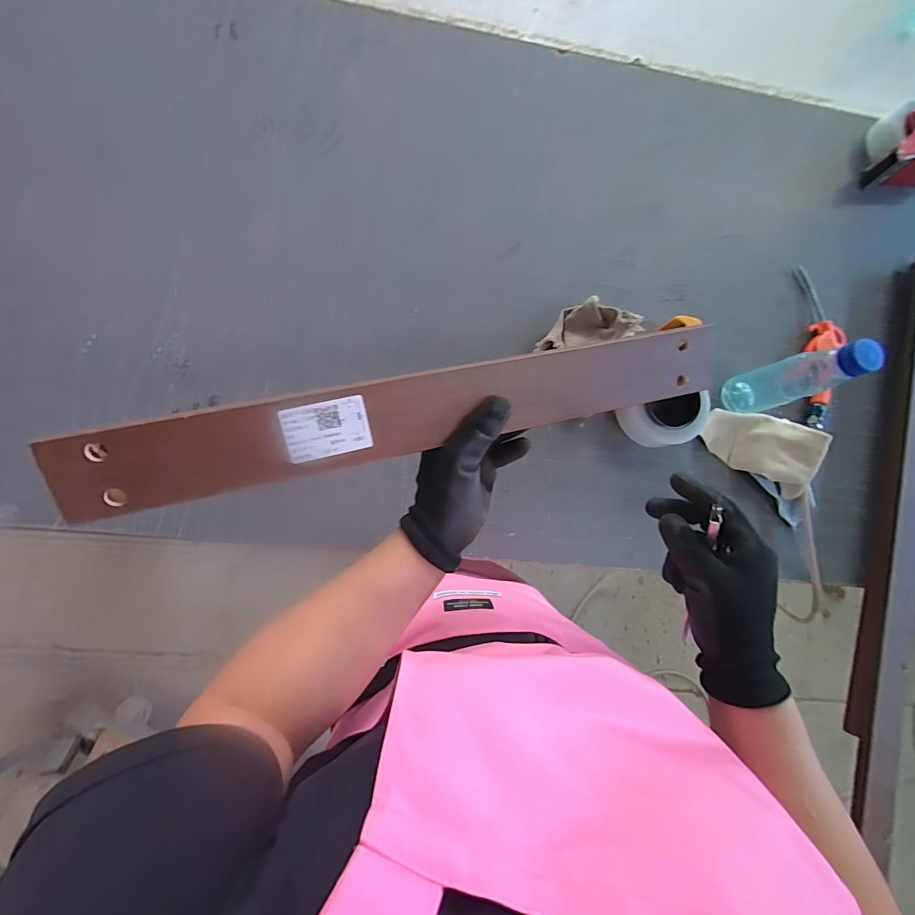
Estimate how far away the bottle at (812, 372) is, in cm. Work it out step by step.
Edge pixels: (721, 403), (883, 348)
Actual size: about 23.5 cm
Size in the image = sqrt((883 - 721)^2 + (403 - 348)^2) = 171 px
Focal length: about 420 px
Depth = focal length * actual size / size in the image = 420 * 23.5 / 171 = 57.7 cm
